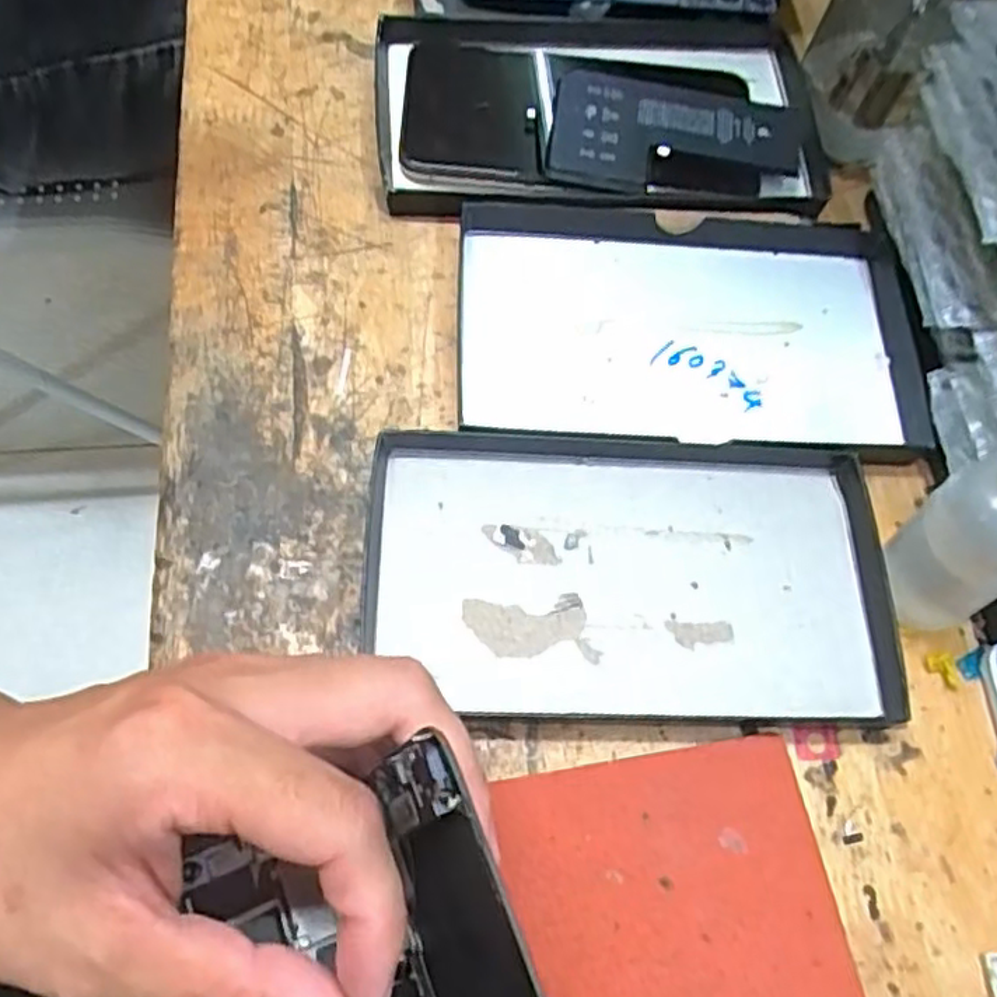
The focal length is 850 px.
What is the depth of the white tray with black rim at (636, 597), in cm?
28.8
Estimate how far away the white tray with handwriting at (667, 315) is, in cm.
32.7
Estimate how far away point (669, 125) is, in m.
0.350
